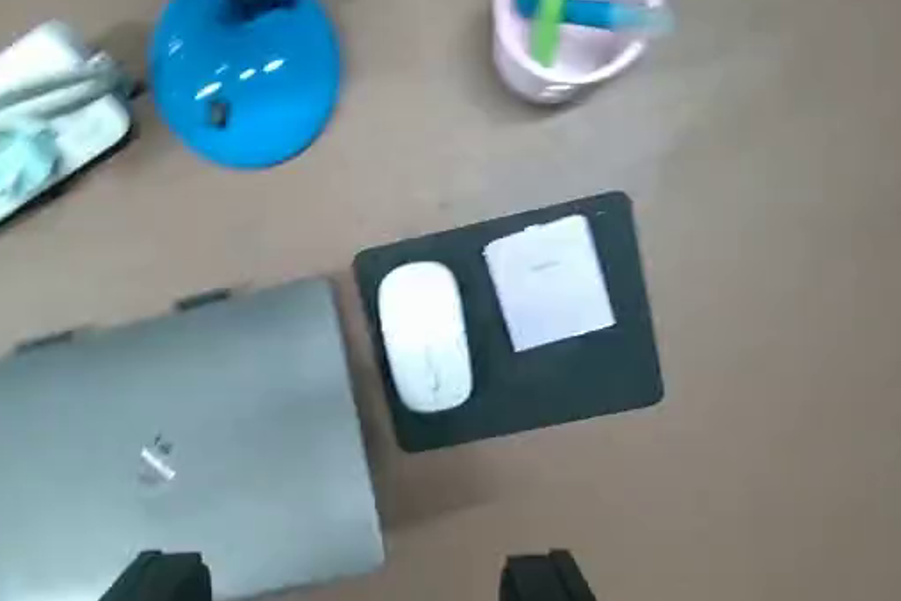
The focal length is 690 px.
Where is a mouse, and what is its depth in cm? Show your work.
Location: (423, 333)
Endpoints: (412, 264), (436, 412)
Size in the image = sqrt((436 - 412)^2 + (412 - 264)^2) = 150 px
Physical size: about 11.2 cm
Distance from the camera = focal length * physical size / size in the image = 690 * 11.2 / 150 = 51.5 cm
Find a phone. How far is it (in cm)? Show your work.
Location: (550, 283)
Endpoints: (531, 225), (566, 338)
Size in the image = sqrt((566 - 531)^2 + (338 - 225)^2) = 118 px
Physical size: about 8.7 cm
Distance from the camera = focal length * physical size / size in the image = 690 * 8.7 / 118 = 50.9 cm
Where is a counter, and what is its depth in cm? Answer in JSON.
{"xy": [823, 523], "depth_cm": 53.1}
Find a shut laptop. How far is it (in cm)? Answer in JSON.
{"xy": [175, 450], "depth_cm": 49.7}
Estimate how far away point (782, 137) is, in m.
0.48
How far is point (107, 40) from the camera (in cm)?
50.1
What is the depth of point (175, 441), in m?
0.50
